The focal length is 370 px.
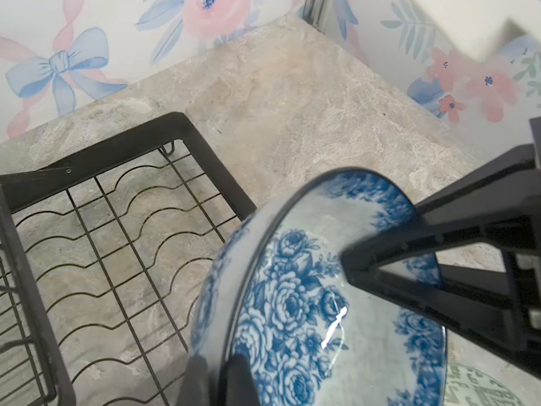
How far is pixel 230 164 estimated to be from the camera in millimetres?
512

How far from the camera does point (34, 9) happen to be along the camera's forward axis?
38.6 cm

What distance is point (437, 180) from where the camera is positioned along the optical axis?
56.0 cm

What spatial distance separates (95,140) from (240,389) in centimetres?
49.0

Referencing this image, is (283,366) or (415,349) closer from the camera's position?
(283,366)

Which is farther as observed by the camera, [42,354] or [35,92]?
[35,92]

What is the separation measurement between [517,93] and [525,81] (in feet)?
0.07

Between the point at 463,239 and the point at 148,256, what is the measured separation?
1.139ft

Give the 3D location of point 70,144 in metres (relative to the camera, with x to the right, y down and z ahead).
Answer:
(-0.285, -0.077, 0.479)

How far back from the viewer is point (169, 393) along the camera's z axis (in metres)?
0.36

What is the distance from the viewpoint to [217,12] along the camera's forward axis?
0.59 m

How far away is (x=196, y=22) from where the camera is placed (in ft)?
1.89

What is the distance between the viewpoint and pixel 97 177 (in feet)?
1.45

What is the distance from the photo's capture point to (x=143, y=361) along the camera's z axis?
367 mm

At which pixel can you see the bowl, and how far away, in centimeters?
(324,311), 17.8 centimeters

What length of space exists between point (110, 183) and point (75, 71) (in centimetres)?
17.3

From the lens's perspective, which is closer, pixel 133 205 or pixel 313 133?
pixel 133 205

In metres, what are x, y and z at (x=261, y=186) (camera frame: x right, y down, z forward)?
(-0.017, -0.023, 0.504)
